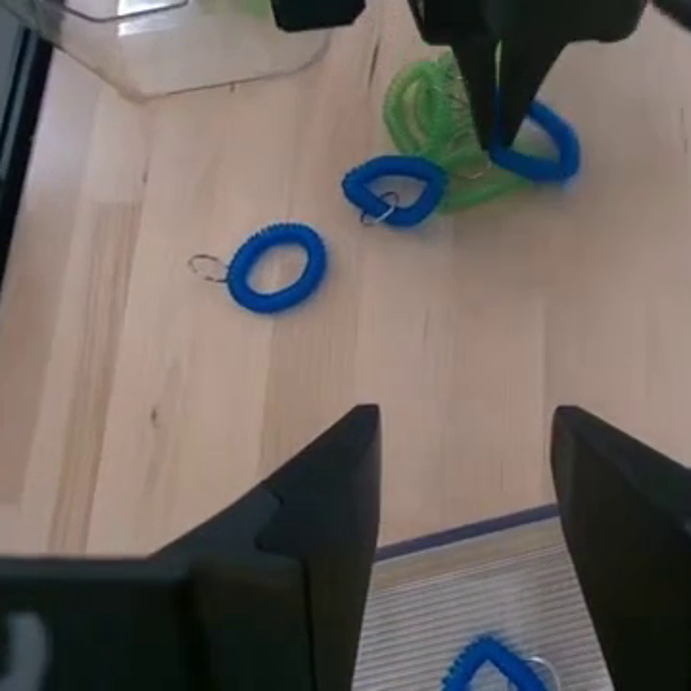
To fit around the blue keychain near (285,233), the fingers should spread 5.5 cm.
